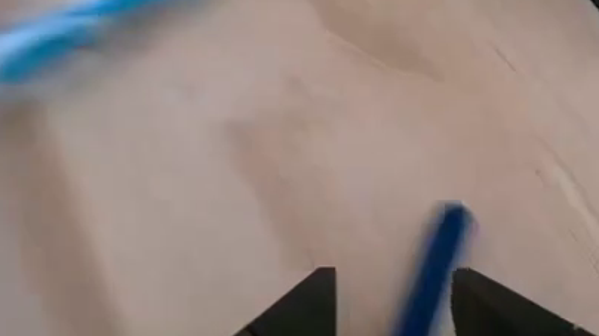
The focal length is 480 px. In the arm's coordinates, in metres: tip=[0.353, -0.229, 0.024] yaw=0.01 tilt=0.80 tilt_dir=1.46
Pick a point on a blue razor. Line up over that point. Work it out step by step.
Blue razor: at (411, 326)
Going straight down, the gripper lands at: (379, 319)
Gap right in the picture ≈ 0.008 m
Gap up in the picture ≈ -0.002 m
Picture right, in the arm's axes = (cos(yaw), sin(yaw)) = (cos(0.01), sin(0.01)) = (1.000, 0.010)
Picture up, in the arm's axes = (-sin(yaw), cos(yaw)) = (-0.010, 1.000)
Move = gap right * picture right + gap up * picture up = 0.008 * (1.000, 0.010) + (-0.002) * (-0.010, 1.000) = (0.008, -0.002) m
Target = tip + move = (0.353, -0.229) + (0.008, -0.002) = (0.361, -0.231) m
Distance to move = sqrt(0.008^2 + (-0.002)^2) = 0.008 m
Lined up before moving (within 0.02 m)? 0.008 < 0.02, so yes
